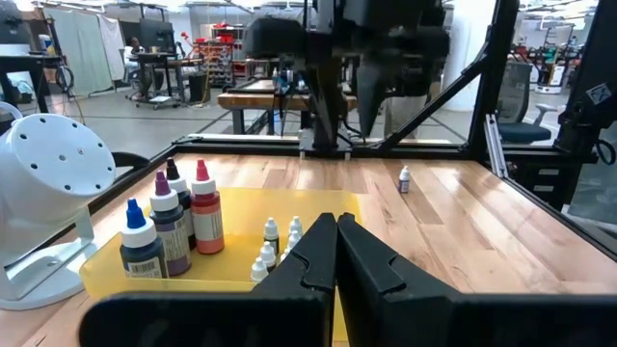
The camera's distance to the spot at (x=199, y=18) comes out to 434 centimeters.
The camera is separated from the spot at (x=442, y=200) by 55 centimeters.
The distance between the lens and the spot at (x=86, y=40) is 409 centimeters.
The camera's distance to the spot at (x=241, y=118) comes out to 183 centimeters.
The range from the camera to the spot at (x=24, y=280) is 33 centimeters.
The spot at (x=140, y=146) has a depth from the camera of 285 centimeters.
